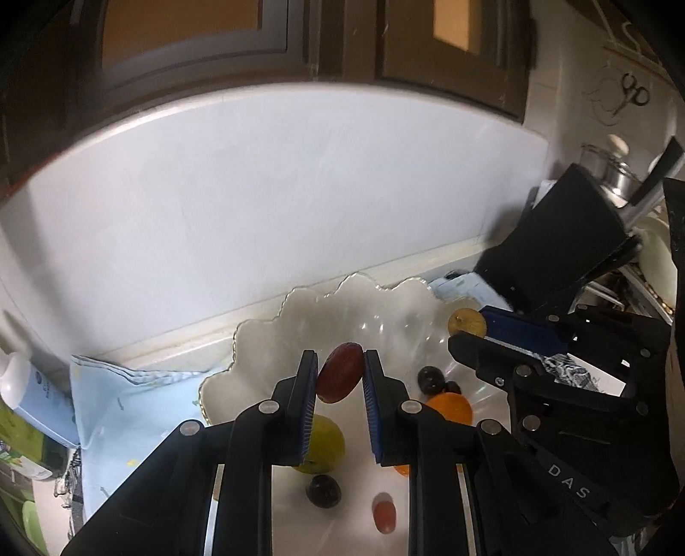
Of pixel column 479, row 196 and pixel column 278, row 255, the one with the larger depth is pixel column 479, row 196.
Of pixel column 146, row 135 and pixel column 337, row 302, the lower depth value goes to pixel column 146, row 135.
The camera sees pixel column 540, row 230 at a depth of 0.25m.
